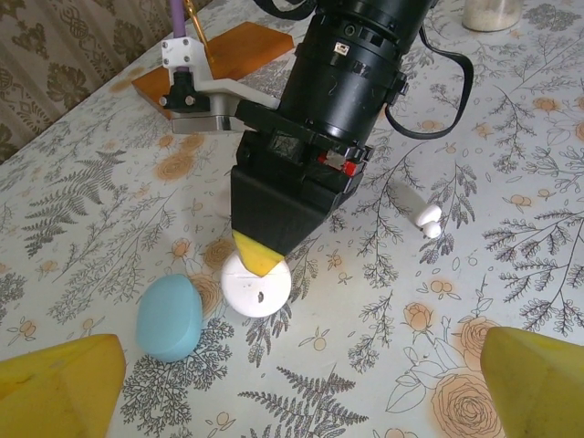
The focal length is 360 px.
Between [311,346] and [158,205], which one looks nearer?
[311,346]

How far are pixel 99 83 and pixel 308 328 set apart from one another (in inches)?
22.22

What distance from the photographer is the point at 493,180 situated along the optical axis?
0.286m

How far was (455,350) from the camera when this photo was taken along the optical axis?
21.0 cm

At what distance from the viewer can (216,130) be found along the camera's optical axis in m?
0.216

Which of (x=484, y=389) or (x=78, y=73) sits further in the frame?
(x=78, y=73)

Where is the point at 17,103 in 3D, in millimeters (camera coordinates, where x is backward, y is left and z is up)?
(-488, 385, 161)

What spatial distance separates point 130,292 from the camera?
0.289 meters

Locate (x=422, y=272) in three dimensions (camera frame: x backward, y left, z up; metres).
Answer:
(-0.247, -0.088, -0.037)

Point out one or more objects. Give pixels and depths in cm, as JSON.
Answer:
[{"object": "tiny white earbud", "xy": [427, 217], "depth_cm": 26.2}]

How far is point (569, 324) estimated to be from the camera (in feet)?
0.678

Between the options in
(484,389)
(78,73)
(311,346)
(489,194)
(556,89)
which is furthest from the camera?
(78,73)

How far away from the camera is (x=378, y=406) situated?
0.200 meters

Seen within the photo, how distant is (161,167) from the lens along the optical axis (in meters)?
0.392

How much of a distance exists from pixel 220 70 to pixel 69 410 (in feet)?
1.563

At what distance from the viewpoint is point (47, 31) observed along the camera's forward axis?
0.503m

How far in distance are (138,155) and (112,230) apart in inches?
4.52

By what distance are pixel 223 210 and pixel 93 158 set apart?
0.221 metres
